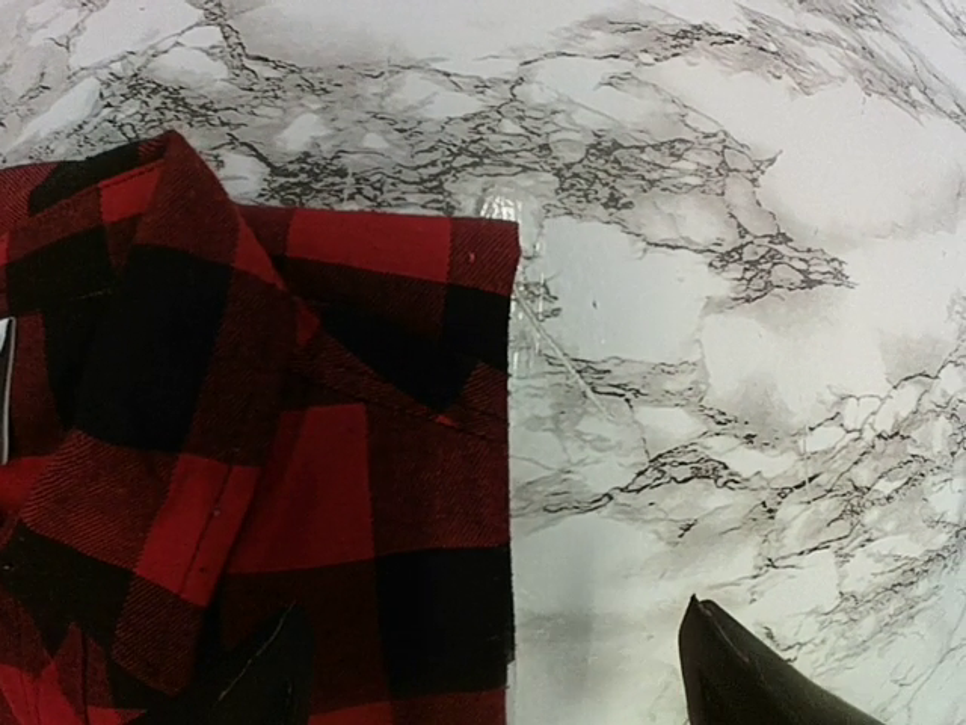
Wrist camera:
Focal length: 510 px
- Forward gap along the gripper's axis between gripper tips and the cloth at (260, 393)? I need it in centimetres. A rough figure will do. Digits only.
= 3
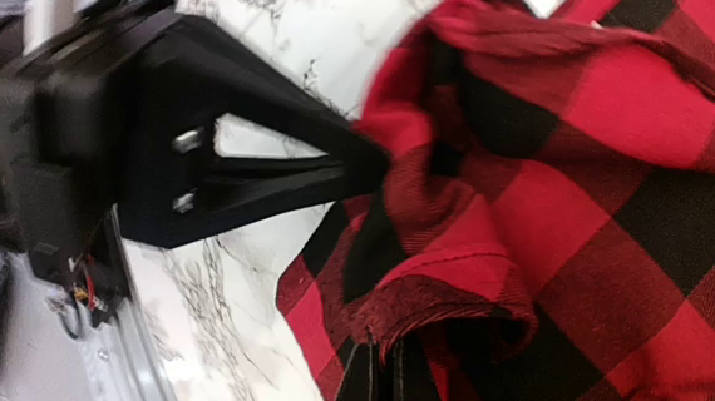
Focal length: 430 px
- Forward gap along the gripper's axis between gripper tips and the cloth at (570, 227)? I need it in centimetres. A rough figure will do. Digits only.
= 4
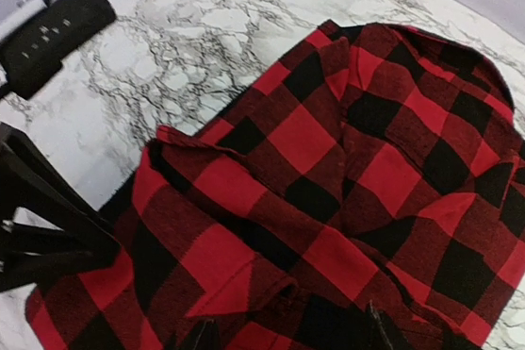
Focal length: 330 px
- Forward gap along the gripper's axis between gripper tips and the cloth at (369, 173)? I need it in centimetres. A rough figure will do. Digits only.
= 14
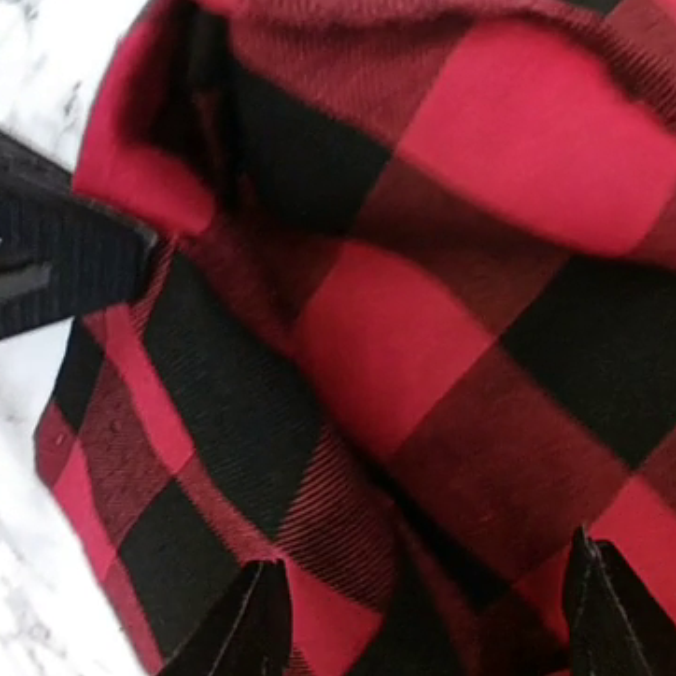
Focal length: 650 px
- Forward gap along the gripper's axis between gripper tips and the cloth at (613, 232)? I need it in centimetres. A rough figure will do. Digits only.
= 3
